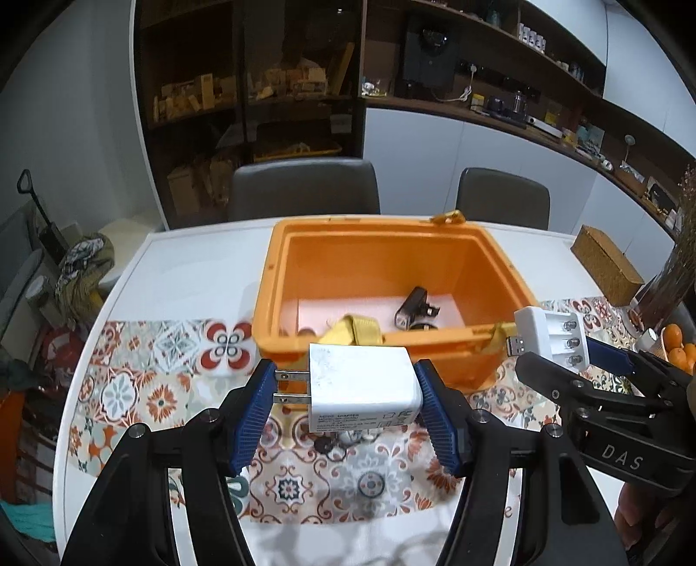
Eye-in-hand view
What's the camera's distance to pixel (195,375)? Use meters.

About 0.325 meters.

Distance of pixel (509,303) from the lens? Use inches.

About 10.9 inches.

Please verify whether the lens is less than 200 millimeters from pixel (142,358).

Nope.

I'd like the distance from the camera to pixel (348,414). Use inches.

About 3.7 inches.

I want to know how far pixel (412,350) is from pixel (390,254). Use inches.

About 6.9 inches.

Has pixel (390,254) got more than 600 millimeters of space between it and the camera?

Nope.

